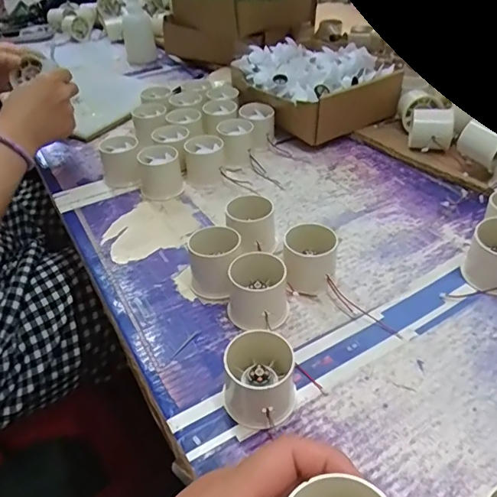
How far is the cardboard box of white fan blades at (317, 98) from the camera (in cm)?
72.4
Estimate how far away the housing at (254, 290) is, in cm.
42.0
